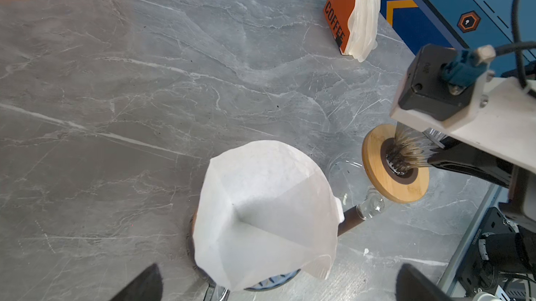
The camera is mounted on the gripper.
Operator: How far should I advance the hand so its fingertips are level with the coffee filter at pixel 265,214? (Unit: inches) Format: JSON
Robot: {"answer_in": 4.7}
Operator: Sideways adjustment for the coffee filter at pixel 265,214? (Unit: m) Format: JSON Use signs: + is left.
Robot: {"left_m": 0.013}
